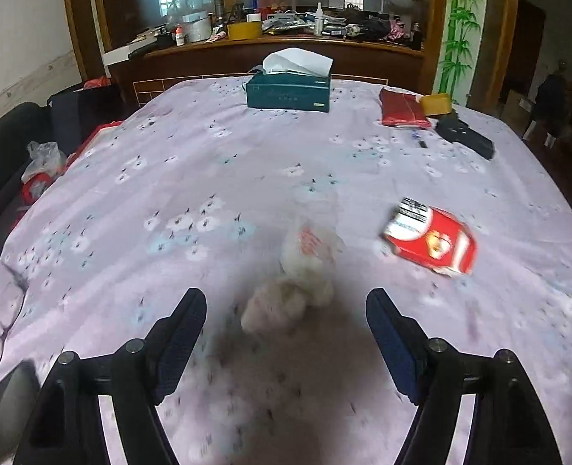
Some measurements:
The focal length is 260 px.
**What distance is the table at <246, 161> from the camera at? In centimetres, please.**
The estimated depth of the table at <246, 161> from the camera is 31.6 centimetres.

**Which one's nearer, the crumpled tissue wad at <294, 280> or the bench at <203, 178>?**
Looking at the crumpled tissue wad at <294, 280> and the bench at <203, 178>, what sits nearer the lens is the crumpled tissue wad.

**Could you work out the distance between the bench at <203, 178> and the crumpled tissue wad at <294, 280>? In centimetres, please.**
The distance separating the bench at <203, 178> and the crumpled tissue wad at <294, 280> is roughly 18.7 centimetres.

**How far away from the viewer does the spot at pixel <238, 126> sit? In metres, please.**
Looking through the camera, the spot at pixel <238, 126> is about 0.383 metres away.

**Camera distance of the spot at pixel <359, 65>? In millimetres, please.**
The spot at pixel <359, 65> lies at roughly 632 millimetres from the camera.

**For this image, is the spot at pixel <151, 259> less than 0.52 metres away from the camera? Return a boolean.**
True

